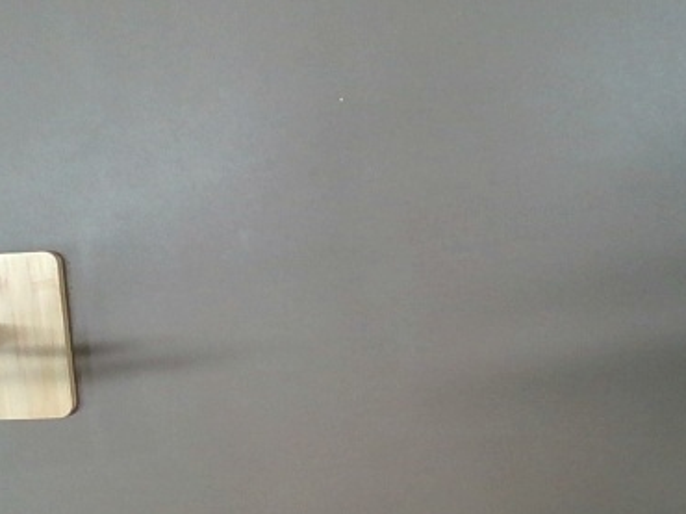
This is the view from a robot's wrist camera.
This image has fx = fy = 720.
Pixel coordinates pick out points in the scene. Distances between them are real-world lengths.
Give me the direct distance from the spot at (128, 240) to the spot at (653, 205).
roughly 18.8 inches
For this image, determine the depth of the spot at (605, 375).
roughly 26.2 inches
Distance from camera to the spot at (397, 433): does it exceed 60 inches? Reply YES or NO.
NO
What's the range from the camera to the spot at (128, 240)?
roughly 26.3 inches
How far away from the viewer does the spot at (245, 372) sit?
roughly 26.5 inches
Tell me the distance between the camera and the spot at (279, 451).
roughly 26.6 inches
